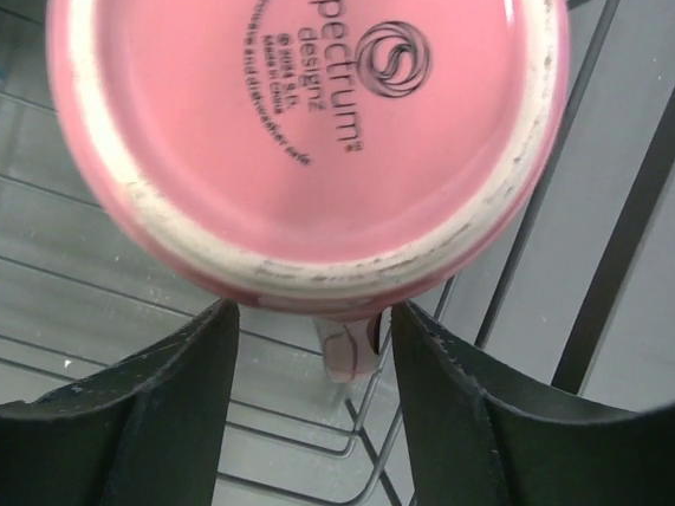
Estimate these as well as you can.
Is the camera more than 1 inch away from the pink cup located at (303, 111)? Yes.
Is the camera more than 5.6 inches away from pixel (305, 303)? No.
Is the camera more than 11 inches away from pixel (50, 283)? No.
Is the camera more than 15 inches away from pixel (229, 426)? No.
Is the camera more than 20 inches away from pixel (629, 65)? No.
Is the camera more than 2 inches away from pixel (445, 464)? Yes.
